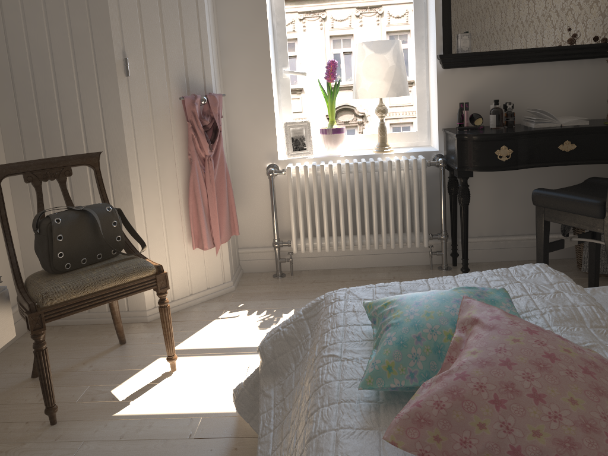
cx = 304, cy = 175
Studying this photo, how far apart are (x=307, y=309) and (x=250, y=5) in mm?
1982

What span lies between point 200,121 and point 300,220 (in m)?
0.81

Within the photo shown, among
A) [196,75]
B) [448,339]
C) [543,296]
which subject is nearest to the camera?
[448,339]

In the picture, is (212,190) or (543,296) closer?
(543,296)

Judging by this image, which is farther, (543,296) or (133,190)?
(133,190)

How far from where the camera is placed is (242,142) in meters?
3.14

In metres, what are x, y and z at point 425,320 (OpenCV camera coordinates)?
(0.25, 0.30, 1.09)

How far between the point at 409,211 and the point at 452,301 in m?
1.87

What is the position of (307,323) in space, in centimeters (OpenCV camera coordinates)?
(1, 45, 159)

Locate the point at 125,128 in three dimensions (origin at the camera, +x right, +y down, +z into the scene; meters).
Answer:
(-0.85, -0.22, 2.51)

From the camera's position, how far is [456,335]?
1.00 metres

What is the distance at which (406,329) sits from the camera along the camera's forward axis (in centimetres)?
108

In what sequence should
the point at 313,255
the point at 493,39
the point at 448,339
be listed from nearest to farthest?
1. the point at 448,339
2. the point at 493,39
3. the point at 313,255

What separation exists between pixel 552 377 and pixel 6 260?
2501 millimetres

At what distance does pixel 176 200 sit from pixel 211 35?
91 cm

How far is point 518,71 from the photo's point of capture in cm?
298

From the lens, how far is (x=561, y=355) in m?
0.85

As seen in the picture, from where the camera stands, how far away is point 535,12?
2914 mm

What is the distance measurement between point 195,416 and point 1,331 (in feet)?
2.61

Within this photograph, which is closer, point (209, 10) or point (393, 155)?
point (209, 10)

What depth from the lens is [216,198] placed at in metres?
2.80

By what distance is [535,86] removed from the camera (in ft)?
9.80

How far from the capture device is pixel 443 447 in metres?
0.81
